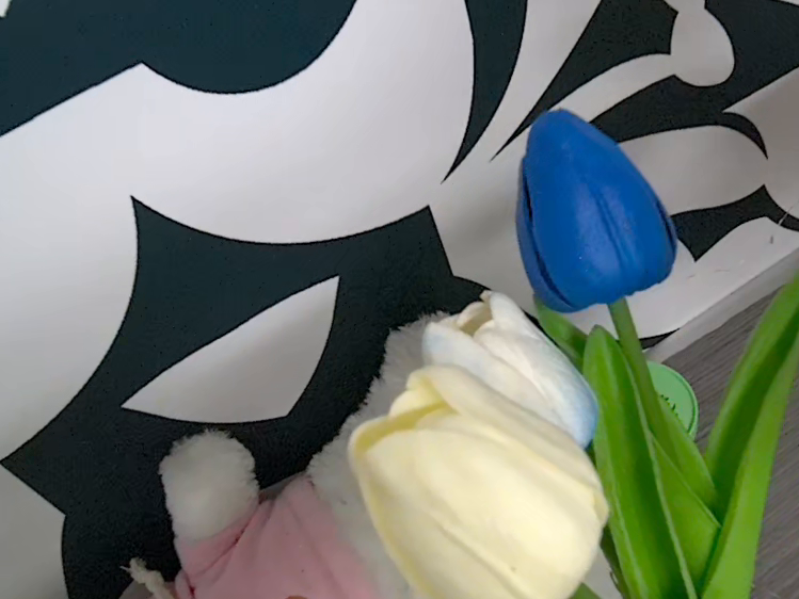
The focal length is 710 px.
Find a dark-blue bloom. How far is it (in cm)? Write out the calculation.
Pixel: (597, 242)
Opposite edges: (542, 115), (620, 299)
Size in pixels = sqrt((620 - 542)^2 + (299 - 115)^2) = 200 px
True size ≈ 4.0 cm
Distance from the camera = focal length * true size / size in pixels = 710 * 4.0 / 200 = 14.2 cm
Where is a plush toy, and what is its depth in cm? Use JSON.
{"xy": [413, 562], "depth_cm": 11.4}
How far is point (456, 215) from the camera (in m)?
0.378
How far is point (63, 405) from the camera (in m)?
0.329
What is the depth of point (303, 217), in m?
0.334
